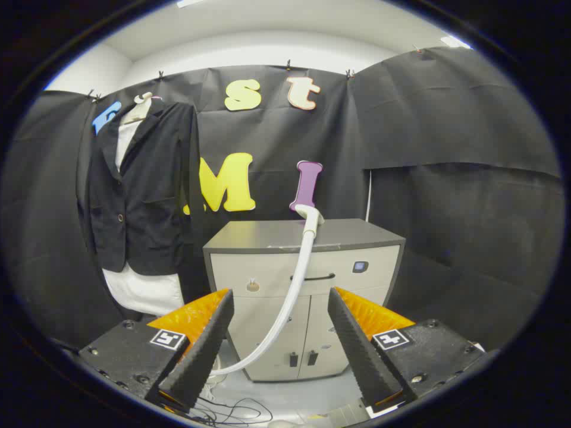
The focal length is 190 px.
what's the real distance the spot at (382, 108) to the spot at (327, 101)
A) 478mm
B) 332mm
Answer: B)
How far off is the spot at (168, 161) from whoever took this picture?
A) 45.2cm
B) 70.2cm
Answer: A)
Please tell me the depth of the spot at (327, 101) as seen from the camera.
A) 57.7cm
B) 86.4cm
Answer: B)
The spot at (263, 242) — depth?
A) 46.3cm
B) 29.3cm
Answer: A)
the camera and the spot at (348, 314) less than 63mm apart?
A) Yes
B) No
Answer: B)
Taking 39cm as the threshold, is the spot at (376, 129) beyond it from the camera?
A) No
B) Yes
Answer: B)
